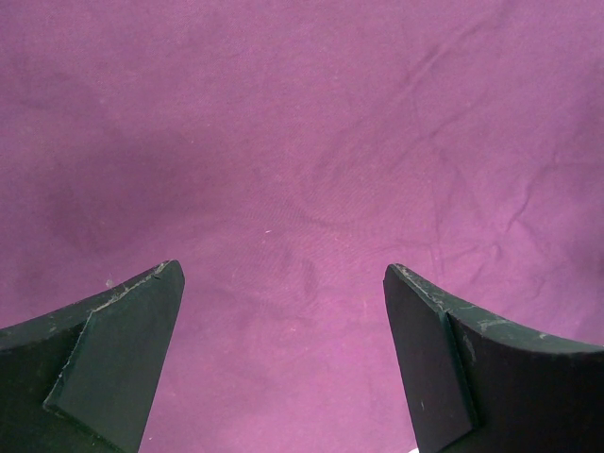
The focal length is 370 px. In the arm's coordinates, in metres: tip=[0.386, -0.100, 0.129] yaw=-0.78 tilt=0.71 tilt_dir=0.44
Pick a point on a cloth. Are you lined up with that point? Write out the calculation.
Cloth: pixel (290, 148)
Going straight down, the gripper lands at: (242, 219)
Offset right in the image ≈ 0.033 m
Offset up in the image ≈ 0.046 m
Image right, in the arm's axes = (cos(yaw), sin(yaw)) = (cos(-0.78), sin(-0.78)) = (0.711, -0.703)
Image up, in the arm's axes = (-sin(yaw), cos(yaw)) = (0.703, 0.711)
Move = offset right · image right + offset up · image up = 0.033 · (0.711, -0.703) + 0.046 · (0.703, 0.711) = (0.056, 0.010) m
Target = tip + move = (0.386, -0.100) + (0.056, 0.010) = (0.442, -0.090) m
Length of the move = √(0.056² + 0.010²) = 0.057 m
Lined up (within 0.02 m)? 0.057 ≥ 0.02, so no
